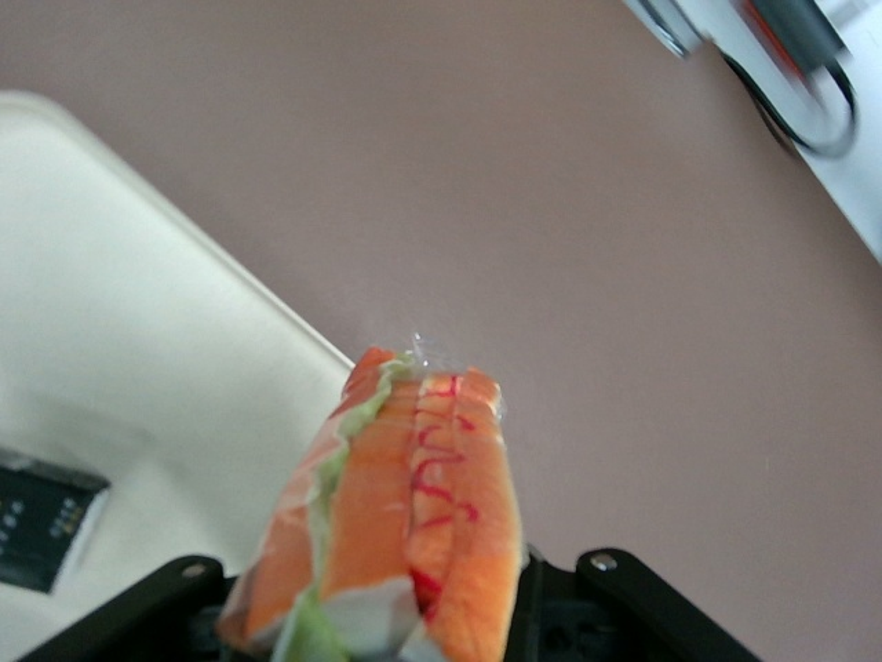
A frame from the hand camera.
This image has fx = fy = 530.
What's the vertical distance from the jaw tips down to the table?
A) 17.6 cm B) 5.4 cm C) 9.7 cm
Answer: A
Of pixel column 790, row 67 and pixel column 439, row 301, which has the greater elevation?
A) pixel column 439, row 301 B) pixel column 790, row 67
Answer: B
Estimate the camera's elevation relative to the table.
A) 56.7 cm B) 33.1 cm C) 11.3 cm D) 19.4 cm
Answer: B
